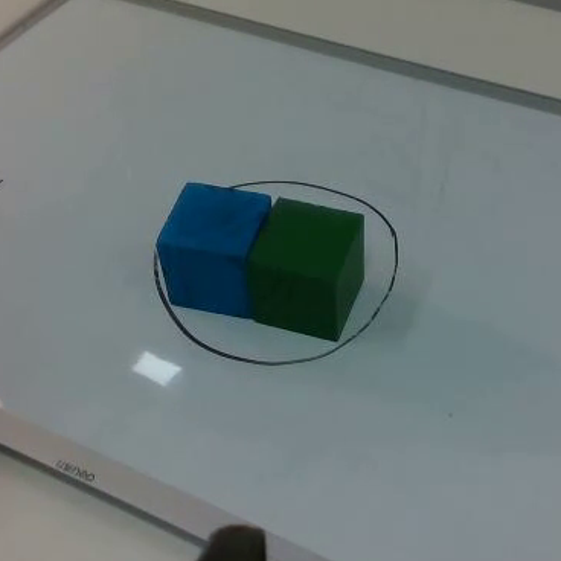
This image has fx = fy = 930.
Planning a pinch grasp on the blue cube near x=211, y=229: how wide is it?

0.048 metres

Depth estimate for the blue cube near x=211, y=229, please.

0.483 metres

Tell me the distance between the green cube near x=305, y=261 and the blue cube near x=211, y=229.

0.055 metres

